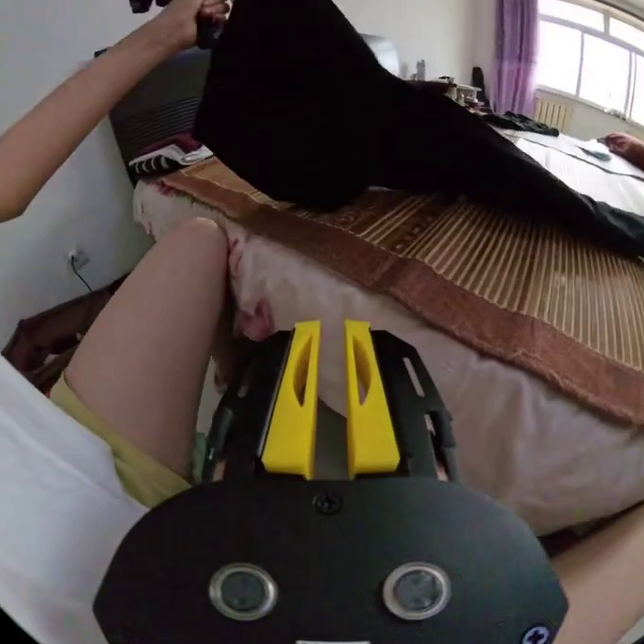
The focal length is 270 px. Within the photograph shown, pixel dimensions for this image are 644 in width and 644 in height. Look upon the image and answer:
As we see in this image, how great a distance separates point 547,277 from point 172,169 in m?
1.009

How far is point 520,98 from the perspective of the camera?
2411 millimetres

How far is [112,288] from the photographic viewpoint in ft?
4.244

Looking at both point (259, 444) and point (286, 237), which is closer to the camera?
point (259, 444)

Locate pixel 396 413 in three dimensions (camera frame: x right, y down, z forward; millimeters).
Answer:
(21, 27, 74)

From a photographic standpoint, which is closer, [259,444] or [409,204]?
[259,444]

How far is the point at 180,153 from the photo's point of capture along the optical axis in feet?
2.240

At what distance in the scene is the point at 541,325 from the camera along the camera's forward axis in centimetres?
21.2

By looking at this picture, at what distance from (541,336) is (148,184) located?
1.072 metres

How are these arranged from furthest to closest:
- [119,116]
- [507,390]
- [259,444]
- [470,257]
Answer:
[119,116], [470,257], [507,390], [259,444]

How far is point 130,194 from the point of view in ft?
3.473

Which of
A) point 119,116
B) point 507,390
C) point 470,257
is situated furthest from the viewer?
point 119,116

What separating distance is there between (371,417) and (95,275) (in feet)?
5.641

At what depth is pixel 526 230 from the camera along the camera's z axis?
32.3 cm

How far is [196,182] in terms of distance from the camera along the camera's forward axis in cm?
56.6

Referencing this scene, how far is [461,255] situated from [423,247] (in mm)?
49

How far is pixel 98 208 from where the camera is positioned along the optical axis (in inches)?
38.86

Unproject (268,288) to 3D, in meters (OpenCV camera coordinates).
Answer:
(-0.074, -0.046, 0.362)

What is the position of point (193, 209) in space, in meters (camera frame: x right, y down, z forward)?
(-0.285, -0.240, 0.514)

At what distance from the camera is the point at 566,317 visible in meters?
0.210

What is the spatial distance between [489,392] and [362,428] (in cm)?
19.1

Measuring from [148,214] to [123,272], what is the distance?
78.2 cm
